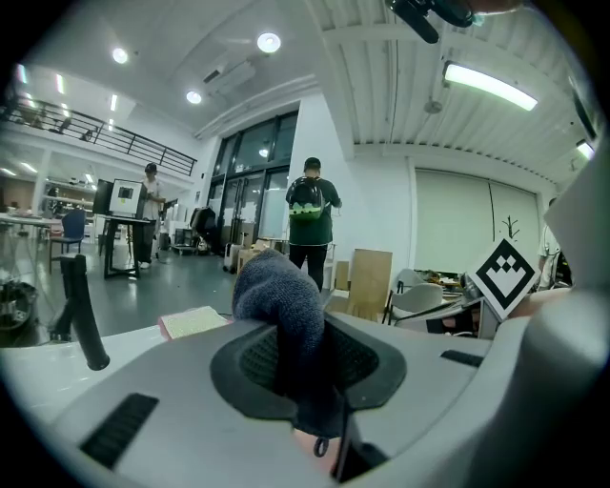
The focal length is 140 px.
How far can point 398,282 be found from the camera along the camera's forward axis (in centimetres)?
181.6

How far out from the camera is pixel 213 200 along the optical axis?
4.53 metres

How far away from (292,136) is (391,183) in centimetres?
299.4

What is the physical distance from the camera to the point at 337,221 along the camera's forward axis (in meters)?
2.54

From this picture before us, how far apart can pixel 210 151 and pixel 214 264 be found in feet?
15.01

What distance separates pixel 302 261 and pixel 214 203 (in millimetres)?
4433

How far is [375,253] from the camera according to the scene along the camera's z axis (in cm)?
220.3

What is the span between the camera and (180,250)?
3.44 metres

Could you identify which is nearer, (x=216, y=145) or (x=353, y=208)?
(x=353, y=208)

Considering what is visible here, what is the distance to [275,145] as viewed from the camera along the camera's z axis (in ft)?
12.33

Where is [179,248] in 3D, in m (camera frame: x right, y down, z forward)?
(-3.585, 0.194, 3.490)

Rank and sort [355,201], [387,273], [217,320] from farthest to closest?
[355,201] > [387,273] > [217,320]

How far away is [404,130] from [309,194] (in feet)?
7.14

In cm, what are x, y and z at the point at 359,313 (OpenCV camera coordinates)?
(81.8, 102.4, 187.3)

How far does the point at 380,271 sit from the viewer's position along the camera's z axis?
2.14m

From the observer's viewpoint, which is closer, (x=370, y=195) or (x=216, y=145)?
(x=370, y=195)

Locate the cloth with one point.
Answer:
(281,305)

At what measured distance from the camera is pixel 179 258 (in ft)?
9.53
